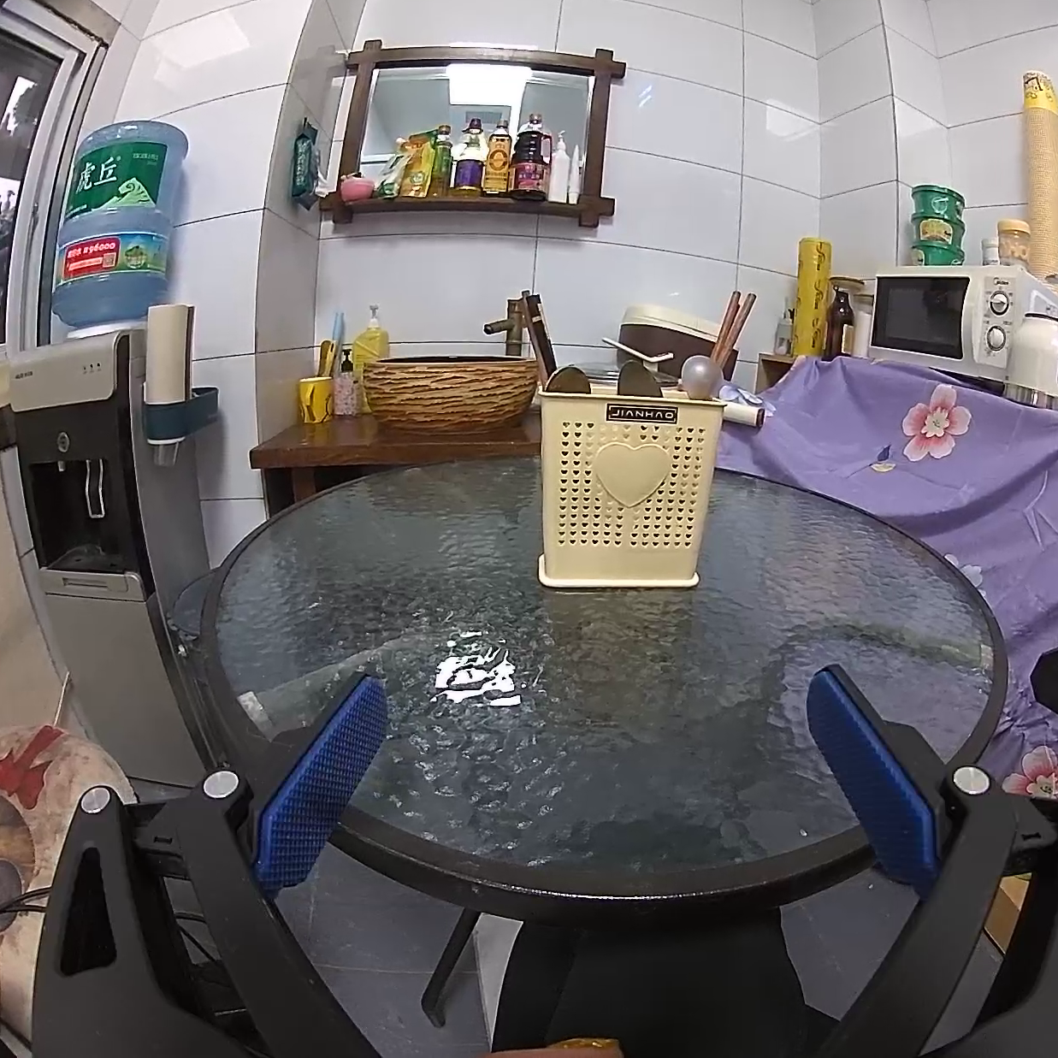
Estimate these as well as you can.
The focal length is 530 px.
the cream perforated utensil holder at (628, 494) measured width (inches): 5.2
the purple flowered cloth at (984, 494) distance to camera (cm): 68.4
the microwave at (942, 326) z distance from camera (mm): 913
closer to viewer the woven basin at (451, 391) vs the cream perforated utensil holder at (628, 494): cream perforated utensil holder
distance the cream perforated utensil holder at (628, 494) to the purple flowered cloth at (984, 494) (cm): 66.3
